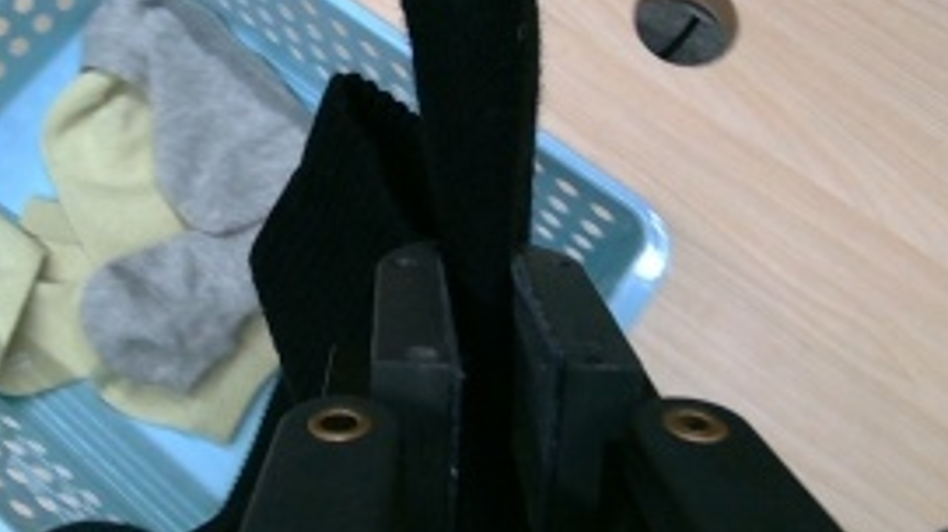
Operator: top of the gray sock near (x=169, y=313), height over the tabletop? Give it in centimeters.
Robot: Approximately 3.7 cm.
